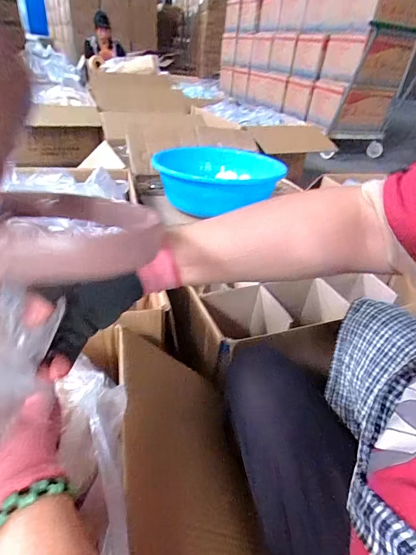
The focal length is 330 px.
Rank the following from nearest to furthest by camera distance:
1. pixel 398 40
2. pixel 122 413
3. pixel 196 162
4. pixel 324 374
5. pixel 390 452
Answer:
pixel 390 452 < pixel 122 413 < pixel 324 374 < pixel 196 162 < pixel 398 40

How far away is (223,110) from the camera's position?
2091 mm

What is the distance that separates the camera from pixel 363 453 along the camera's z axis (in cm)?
27.6

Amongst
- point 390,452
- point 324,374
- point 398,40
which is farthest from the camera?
point 398,40

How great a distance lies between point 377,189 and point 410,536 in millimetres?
230

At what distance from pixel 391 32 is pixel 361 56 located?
0.658ft

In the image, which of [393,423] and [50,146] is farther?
[50,146]

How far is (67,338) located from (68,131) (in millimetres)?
1829

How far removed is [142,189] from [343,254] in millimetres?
1061

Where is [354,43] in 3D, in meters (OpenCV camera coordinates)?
(0.914, -1.459, 2.086)

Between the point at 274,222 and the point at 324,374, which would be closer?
the point at 274,222

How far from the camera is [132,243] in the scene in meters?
0.19

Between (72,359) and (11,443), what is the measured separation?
0.293 feet

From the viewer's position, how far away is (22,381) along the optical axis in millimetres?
221

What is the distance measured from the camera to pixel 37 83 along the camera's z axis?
6.242ft

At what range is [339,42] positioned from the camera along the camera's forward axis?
216.6 cm

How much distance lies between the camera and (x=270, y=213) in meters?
0.29

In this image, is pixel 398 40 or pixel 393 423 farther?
pixel 398 40

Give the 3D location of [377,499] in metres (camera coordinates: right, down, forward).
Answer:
(0.108, 0.141, 0.213)

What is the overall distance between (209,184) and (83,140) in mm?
1348

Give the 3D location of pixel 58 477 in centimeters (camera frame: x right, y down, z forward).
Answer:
(-11.4, 15.2, 25.4)

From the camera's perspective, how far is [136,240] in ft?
0.63

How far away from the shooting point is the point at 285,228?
28.3 cm
